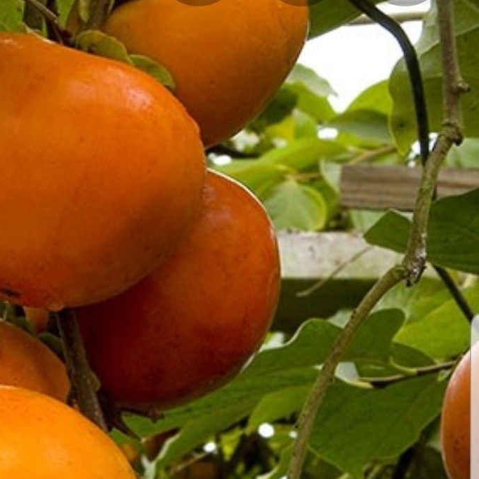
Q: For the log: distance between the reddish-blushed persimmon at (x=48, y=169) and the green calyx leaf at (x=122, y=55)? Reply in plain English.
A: Straight-line distance, the reddish-blushed persimmon at (x=48, y=169) to the green calyx leaf at (x=122, y=55): 51 mm.
